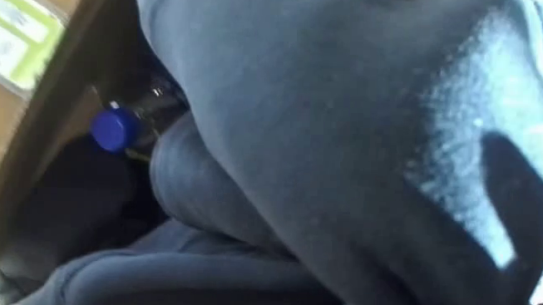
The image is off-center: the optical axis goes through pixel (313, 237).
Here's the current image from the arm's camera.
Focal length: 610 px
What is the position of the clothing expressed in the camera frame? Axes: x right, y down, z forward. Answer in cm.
(0.6, -2.2, 11.2)

